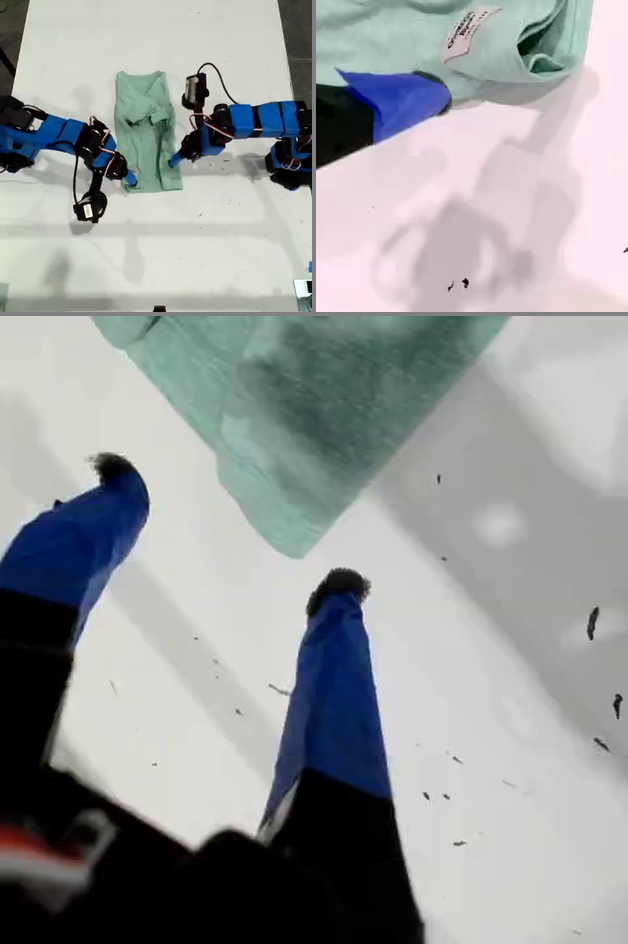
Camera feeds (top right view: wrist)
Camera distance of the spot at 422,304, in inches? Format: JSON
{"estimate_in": 8.4}

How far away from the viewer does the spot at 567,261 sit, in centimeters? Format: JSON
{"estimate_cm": 17.4}

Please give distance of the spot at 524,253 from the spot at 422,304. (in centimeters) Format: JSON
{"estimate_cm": 5.9}

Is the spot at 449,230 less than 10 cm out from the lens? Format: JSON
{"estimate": false}

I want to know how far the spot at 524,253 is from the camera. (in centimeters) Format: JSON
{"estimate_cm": 18.4}

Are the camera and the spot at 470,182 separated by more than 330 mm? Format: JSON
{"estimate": false}

